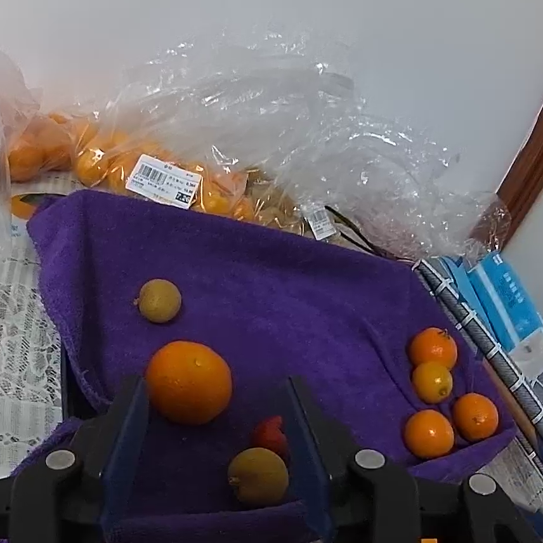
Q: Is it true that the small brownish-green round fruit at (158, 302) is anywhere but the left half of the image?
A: No.
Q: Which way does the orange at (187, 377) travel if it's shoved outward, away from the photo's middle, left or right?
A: Left.
